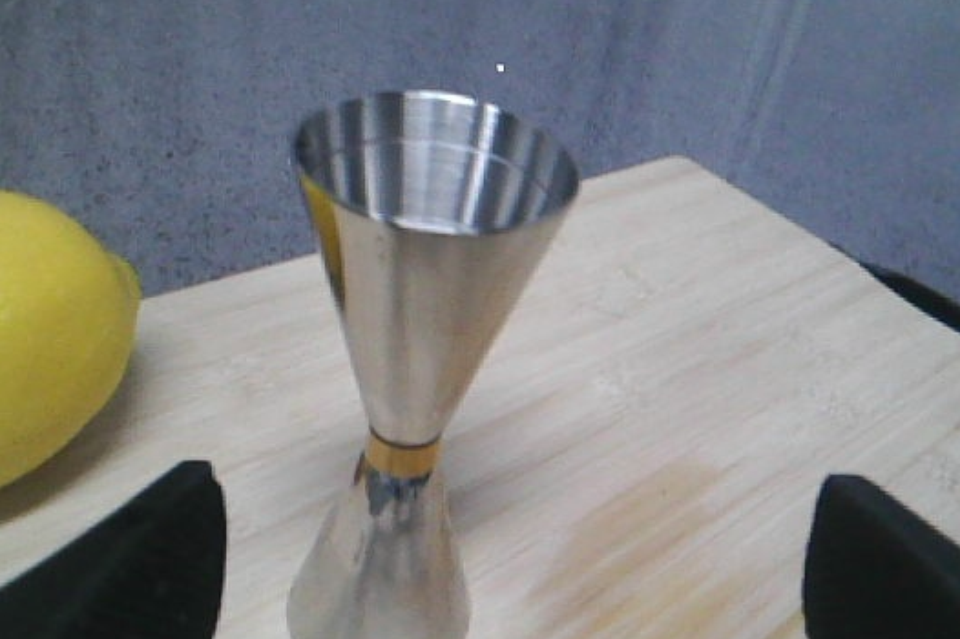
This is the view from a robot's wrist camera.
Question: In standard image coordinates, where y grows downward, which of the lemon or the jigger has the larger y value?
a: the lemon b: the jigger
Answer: a

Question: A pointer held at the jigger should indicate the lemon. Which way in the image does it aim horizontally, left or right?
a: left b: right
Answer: a

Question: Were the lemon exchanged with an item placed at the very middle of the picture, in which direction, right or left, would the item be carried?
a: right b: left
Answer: b

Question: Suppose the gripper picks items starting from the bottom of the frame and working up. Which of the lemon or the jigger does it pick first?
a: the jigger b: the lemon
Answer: b

